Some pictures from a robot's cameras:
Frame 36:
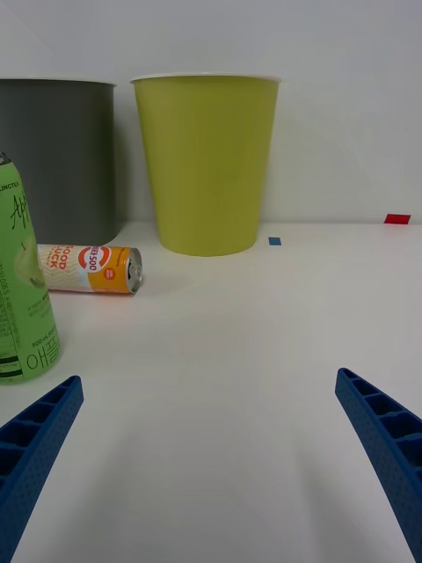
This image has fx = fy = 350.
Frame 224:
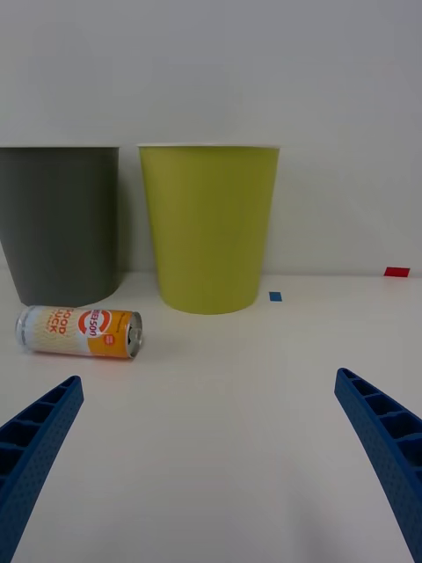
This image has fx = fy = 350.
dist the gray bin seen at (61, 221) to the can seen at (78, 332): 17.4 cm
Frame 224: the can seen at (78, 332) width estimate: 5.1 cm
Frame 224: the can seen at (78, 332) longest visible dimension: 14.0 cm
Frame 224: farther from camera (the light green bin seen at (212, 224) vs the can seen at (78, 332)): the light green bin
